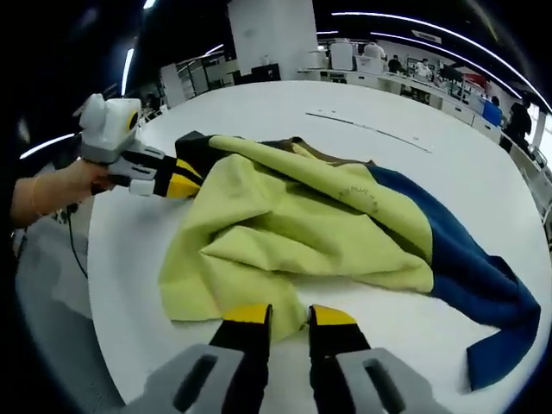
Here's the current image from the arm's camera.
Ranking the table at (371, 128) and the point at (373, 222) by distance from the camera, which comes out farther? the table at (371, 128)
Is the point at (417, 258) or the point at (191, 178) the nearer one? the point at (417, 258)
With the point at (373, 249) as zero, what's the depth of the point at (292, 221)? around 2.1 cm
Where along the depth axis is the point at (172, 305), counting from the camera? around 12.1 cm
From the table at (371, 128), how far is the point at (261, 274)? around 34.8 cm
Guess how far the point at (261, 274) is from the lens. around 12.9 cm
